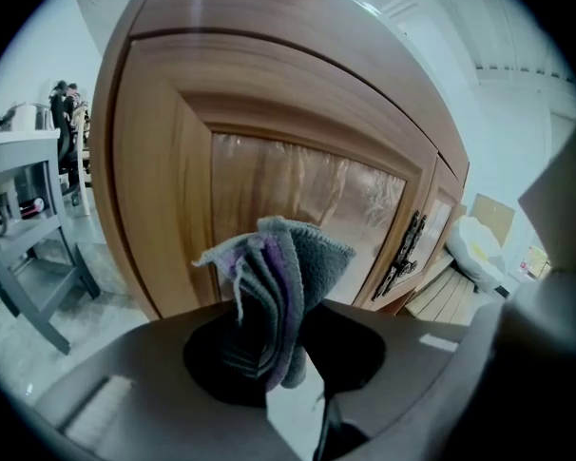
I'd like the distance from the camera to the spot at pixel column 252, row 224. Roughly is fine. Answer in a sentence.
From the lens, the spot at pixel column 252, row 224 is about 8 centimeters away.
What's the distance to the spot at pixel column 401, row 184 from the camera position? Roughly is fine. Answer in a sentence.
The camera sees the spot at pixel column 401, row 184 at a depth of 12 centimeters.
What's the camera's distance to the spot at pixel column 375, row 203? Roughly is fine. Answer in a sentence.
Along the camera's viewing axis, the spot at pixel column 375, row 203 is 12 centimeters out.
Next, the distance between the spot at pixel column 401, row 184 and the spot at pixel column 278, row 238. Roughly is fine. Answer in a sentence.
The real-world distance between the spot at pixel column 401, row 184 and the spot at pixel column 278, row 238 is approximately 13 centimeters.
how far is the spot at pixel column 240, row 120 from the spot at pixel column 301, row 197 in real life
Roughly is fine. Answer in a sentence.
The distance separating the spot at pixel column 301, row 197 and the spot at pixel column 240, row 120 is roughly 5 centimeters.
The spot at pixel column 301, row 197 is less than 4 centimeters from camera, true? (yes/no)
No.
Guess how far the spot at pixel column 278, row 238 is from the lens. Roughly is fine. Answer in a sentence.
The distance from the camera to the spot at pixel column 278, row 238 is 7 centimeters.
